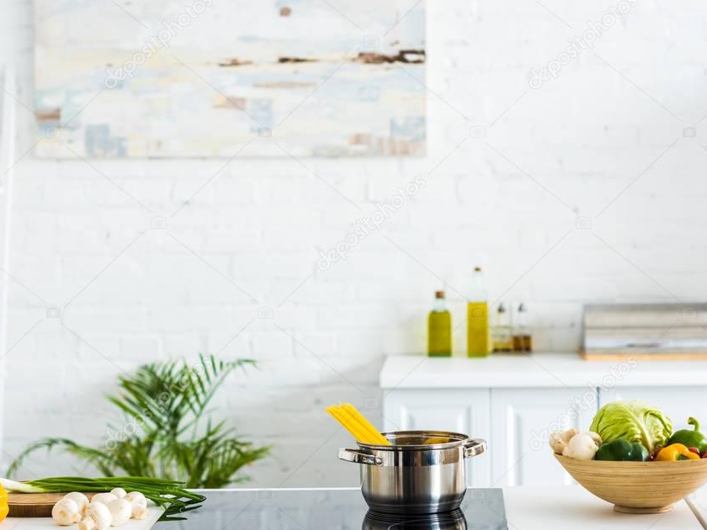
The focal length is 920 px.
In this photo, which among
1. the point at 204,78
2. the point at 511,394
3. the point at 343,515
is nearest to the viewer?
the point at 343,515

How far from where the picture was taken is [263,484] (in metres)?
3.43

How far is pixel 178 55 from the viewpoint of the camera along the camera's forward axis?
340cm

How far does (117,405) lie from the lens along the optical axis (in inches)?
127

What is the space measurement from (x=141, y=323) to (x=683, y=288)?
78.7 inches

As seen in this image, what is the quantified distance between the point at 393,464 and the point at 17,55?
2.59m

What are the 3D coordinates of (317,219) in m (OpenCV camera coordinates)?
(-0.13, -0.17, 3.42)

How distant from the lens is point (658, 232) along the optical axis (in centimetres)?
340

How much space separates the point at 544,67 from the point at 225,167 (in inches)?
48.3

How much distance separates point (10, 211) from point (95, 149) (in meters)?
0.39

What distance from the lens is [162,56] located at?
340cm

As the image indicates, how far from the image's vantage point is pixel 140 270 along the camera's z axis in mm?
3429

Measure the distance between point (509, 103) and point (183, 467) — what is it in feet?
5.74

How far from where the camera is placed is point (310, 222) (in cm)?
342

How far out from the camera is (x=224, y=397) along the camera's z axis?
3421 mm

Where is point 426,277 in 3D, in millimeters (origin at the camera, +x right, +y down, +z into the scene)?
(269, 45, 3421)

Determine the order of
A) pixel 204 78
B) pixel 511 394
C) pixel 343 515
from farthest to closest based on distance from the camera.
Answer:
pixel 204 78 → pixel 511 394 → pixel 343 515

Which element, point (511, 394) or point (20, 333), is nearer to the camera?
point (511, 394)

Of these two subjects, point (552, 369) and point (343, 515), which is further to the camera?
point (552, 369)

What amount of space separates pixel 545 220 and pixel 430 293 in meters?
0.50

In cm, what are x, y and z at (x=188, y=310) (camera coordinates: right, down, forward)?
(-62, 17, 343)

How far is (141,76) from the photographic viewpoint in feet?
11.2

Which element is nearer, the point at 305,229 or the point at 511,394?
the point at 511,394
